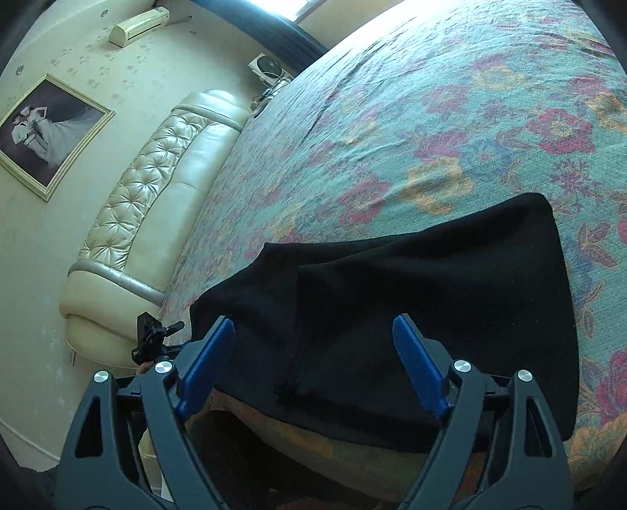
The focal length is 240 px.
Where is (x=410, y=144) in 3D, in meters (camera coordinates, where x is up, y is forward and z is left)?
(0.137, 0.262, -0.119)

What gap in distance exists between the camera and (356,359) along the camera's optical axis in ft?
0.632

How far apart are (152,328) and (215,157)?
4.186 feet

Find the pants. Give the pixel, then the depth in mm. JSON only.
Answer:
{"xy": [431, 294], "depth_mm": 157}

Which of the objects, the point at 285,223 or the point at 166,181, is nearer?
the point at 285,223

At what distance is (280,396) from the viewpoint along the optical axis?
233 millimetres

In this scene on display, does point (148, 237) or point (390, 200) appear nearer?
point (390, 200)

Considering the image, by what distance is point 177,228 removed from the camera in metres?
1.177

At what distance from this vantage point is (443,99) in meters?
0.245

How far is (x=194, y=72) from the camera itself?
1.737m

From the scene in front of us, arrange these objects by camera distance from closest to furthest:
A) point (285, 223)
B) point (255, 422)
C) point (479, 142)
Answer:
point (479, 142) → point (255, 422) → point (285, 223)

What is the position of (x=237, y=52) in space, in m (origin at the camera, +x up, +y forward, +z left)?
(2.526, 2.120, 0.974)

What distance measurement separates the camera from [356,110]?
417mm

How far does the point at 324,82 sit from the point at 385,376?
34.54 inches

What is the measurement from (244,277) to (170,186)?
119.3cm

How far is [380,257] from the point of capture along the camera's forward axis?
0.201 metres

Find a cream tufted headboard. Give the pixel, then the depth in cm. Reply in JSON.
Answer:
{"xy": [149, 196], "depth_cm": 115.4}

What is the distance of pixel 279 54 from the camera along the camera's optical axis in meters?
2.262

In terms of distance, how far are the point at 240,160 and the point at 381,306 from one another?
1098 millimetres
